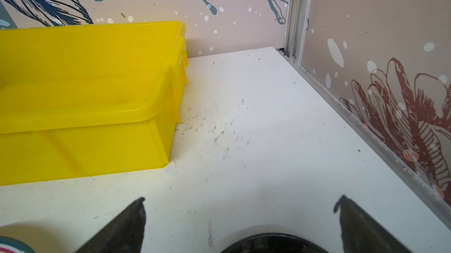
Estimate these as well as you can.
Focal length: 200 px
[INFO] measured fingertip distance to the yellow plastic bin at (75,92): 397mm.
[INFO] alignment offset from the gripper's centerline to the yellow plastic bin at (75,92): 302mm to the left, 59mm down.
